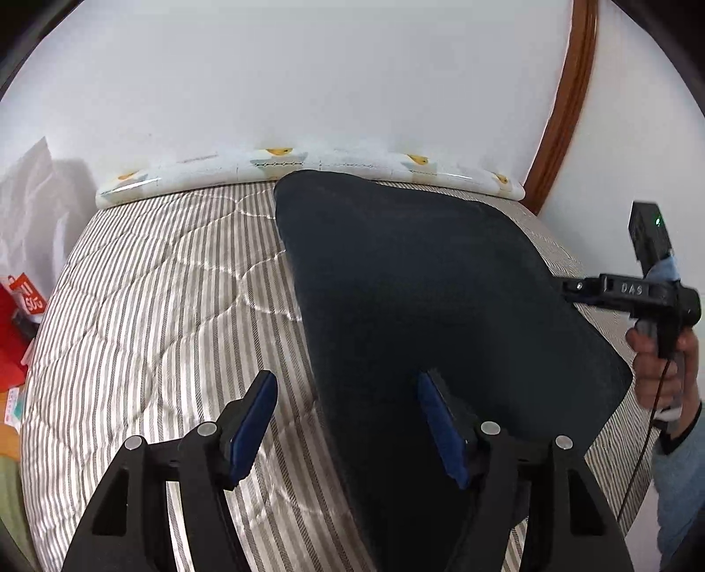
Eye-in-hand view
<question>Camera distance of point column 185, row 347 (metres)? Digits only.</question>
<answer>0.178</answer>
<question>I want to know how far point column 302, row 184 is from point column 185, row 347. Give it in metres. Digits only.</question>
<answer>0.196</answer>
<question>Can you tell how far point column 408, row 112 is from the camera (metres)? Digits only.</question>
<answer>0.396</answer>
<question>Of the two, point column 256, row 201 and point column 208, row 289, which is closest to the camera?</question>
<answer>point column 208, row 289</answer>
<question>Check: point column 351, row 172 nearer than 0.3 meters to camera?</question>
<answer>No</answer>
